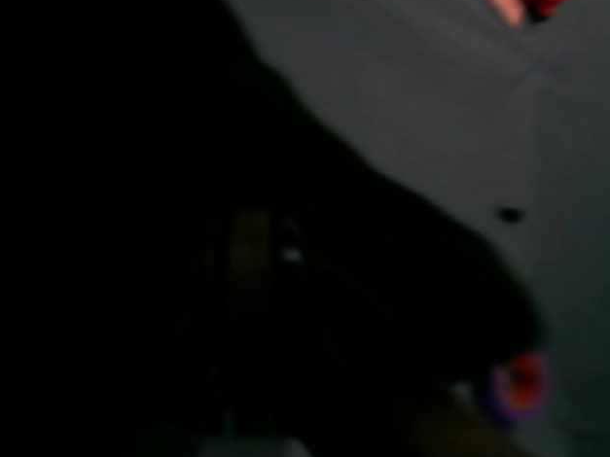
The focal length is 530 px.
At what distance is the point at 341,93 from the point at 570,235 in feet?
0.690

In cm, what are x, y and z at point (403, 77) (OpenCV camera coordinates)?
(5.0, -7.7, 28.8)

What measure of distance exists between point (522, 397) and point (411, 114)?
0.170 meters

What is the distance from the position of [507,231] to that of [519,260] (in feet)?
0.065

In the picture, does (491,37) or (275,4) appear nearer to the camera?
(275,4)

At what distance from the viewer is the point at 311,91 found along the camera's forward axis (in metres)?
0.246

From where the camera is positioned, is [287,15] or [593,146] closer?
[287,15]

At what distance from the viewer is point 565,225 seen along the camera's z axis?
1.218 ft

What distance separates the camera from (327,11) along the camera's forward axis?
260 mm

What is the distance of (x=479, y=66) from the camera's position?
332mm

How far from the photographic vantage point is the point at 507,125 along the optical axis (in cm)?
34.4

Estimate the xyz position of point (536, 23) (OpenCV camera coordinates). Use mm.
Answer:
(153, -135, 382)

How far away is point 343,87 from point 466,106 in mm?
95

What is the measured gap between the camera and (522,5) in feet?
1.229

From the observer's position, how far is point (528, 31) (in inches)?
14.71

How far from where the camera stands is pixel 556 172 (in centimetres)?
37.3

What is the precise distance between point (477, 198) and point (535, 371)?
106mm

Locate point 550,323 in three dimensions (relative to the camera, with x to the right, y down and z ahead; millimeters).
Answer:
(153, 61, 344)

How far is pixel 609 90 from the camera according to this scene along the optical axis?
439mm

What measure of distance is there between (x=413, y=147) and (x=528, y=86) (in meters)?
0.128

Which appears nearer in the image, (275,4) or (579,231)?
(275,4)
